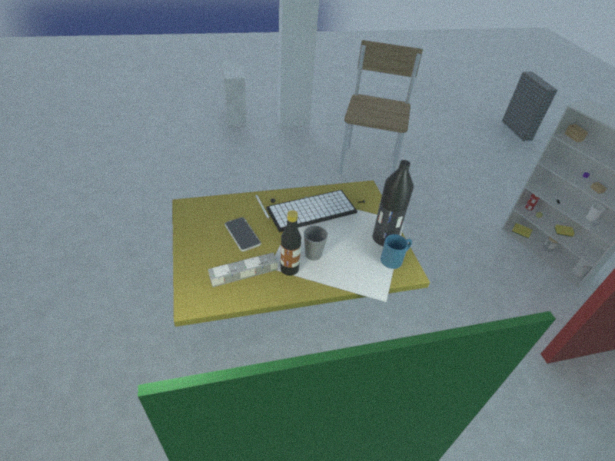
(1) Would the phone at [242, 233] be more than 0.7m from the camera in this shot? (Y/N)
Solution: Y.
(2) How much farther from the camera is the keyboard at [313, 209] than the cup at [314, 248]? Round it.
Solution: Approximately 0.2m.
(3) Guess how far point [273, 207] is from the lens. Round it.
Solution: Approximately 1.5m.
(4) Work out whether point [63, 240] or the mug at [392, 255] is the more distant one.
Solution: Point [63, 240].
(5) Which has more distance from the camera: point [456, 386] or point [551, 426]?
Solution: Point [551, 426].
(6) What distance separates point [380, 210] from the camera? Round it.
Solution: Approximately 1.4m.
(7) how far away is point [313, 223] from the camera in this shot
Round it.
Solution: Approximately 1.5m.
(8) Give an estimate of the distance between the mug at [392, 255] and the phone at [242, 233]. Round it.
Solution: Approximately 0.5m.
